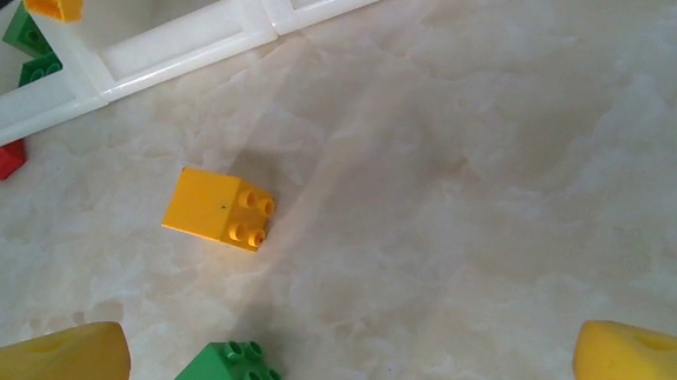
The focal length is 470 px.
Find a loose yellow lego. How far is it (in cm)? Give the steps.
Location: (219, 208)
Endpoints: (173, 193), (269, 222)
Span in pixels = sqrt((269 - 173)**2 + (222 - 193)**2) = 100 px
True span ~ 5.0 cm
Distance from the camera = focal length * true span / span in pixels = 470 * 5.0 / 100 = 23.5 cm
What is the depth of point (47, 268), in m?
0.296
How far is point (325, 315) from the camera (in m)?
0.217
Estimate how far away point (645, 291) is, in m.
0.173
